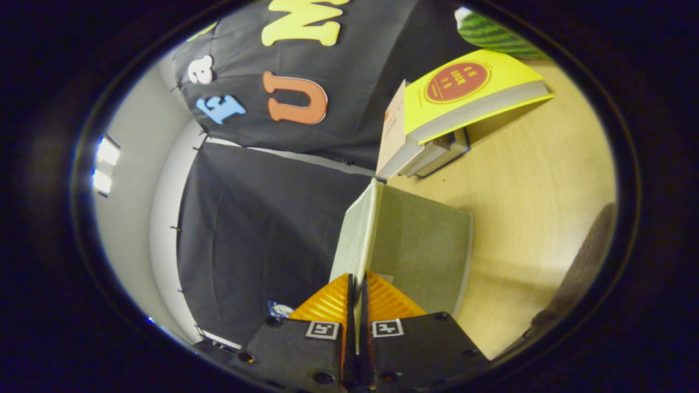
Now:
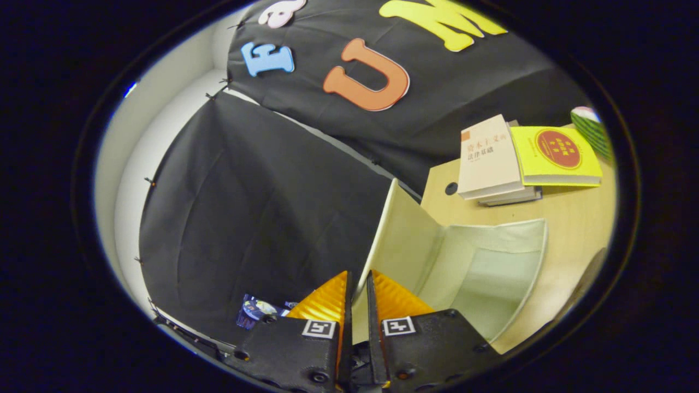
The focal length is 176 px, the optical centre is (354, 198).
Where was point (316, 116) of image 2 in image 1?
[280, 142]
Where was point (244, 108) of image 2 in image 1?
[226, 151]
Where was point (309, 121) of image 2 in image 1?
[280, 147]
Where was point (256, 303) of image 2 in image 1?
[275, 307]
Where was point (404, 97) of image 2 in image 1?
[329, 103]
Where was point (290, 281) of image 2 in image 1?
[307, 286]
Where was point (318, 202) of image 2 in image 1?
[309, 211]
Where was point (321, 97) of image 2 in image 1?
[276, 126]
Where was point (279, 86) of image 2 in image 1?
[244, 126]
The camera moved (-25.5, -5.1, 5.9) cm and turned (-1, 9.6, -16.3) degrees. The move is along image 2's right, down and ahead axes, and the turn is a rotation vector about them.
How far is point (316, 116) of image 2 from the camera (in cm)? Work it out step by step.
Same point in image 1: (280, 142)
Lens distortion: too large to triangulate
Estimated depth ≈ 74.8 cm
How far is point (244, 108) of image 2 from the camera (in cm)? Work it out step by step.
Same point in image 1: (226, 151)
Lens distortion: too large to triangulate
Estimated depth ≈ 73.1 cm
